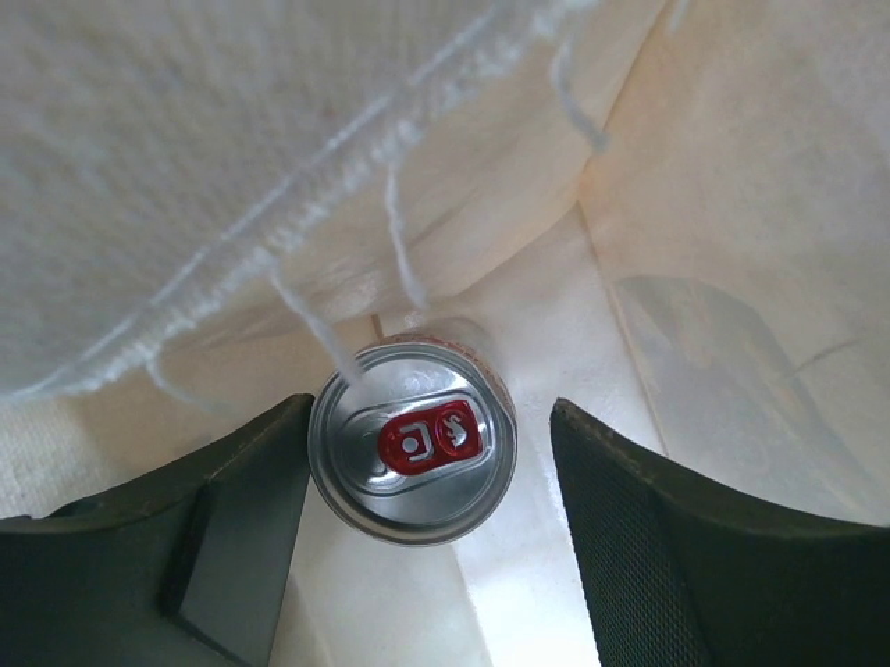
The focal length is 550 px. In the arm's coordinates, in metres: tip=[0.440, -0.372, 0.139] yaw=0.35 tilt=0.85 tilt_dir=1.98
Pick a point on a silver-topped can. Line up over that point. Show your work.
Silver-topped can: pixel (412, 445)
Spot straight below the gripper: (429, 404)
Offset right in the image ≈ -0.003 m
Offset up in the image ≈ -0.008 m
Image right, in the arm's axes = (cos(yaw), sin(yaw)) = (cos(0.35), sin(0.35)) = (0.939, 0.343)
Image up, in the arm's axes = (-sin(yaw), cos(yaw)) = (-0.343, 0.939)
Move = offset right * image right + offset up * image up = -0.003 * (0.939, 0.343) + (-0.008) * (-0.343, 0.939) = (0.000, -0.009) m
Target = tip + move = (0.440, -0.372) + (0.000, -0.009) = (0.440, -0.381) m
Length of the move = sqrt(0.000^2 + (-0.009)^2) = 0.009 m
Lined up already (within 0.02 m)? 0.009 < 0.02, so yes
